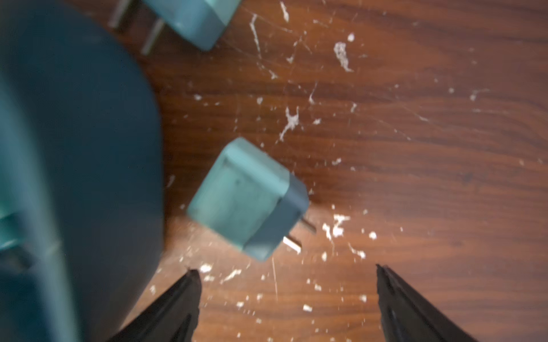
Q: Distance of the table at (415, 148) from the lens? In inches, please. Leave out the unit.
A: 4.3
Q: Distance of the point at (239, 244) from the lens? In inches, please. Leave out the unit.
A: 3.7
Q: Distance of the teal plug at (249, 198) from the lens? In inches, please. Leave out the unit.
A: 3.4
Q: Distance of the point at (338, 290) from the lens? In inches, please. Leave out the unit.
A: 5.5
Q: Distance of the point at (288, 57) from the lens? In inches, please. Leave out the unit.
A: 3.8
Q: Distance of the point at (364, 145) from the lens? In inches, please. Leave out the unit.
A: 4.3
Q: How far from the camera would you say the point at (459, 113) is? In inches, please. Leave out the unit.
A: 4.1
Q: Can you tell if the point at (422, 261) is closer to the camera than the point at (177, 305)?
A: no
